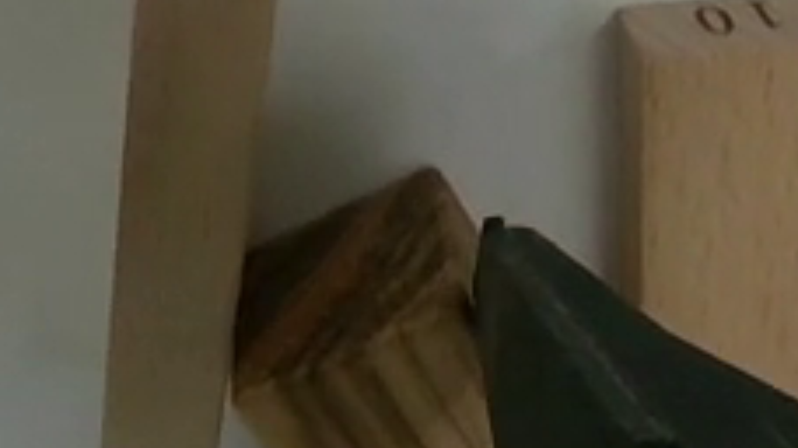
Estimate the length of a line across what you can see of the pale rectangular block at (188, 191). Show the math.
Actual span ≈ 1.3 cm
Edge pixels: (125, 184), (250, 198)
Span in the image = √((250 - 125)² + (198 - 184)²) = 126 px
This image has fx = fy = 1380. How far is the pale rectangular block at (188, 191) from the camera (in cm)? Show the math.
Distance = focal length · actual span / span in the image = 1380 · 1.3 / 126 = 14.2 cm
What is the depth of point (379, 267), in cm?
16.0
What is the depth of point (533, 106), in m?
0.170
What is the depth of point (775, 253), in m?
0.163
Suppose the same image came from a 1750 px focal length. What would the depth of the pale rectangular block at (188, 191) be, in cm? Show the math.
Distance = focal length · actual span / span in the image = 1750 · 1.3 / 126 = 18.1 cm
